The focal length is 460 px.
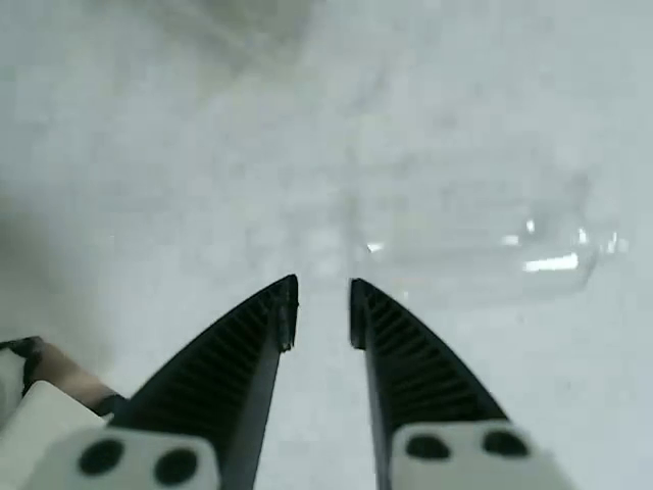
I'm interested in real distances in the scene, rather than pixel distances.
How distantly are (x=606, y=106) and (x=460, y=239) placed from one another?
0.279 ft

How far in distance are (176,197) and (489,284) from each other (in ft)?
0.49

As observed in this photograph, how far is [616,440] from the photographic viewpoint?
0.874 ft

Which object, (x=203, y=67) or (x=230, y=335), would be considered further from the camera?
(x=203, y=67)

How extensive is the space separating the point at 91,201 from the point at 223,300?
70 mm

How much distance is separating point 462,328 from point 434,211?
0.06 meters

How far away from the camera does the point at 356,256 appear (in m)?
0.22

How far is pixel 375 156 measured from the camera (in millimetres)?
198

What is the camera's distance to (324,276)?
21.3cm

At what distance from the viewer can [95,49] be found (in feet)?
0.57

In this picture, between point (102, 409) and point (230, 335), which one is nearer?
point (230, 335)

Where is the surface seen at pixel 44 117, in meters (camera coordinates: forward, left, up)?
(0.181, 0.114, 0.050)

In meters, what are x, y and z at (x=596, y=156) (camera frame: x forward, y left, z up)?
(0.210, -0.118, 0.040)

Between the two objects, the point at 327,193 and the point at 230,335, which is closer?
the point at 230,335

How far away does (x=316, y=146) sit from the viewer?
0.19 meters

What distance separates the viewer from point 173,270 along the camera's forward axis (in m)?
0.20

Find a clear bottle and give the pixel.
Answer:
(480, 250)

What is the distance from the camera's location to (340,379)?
231 millimetres
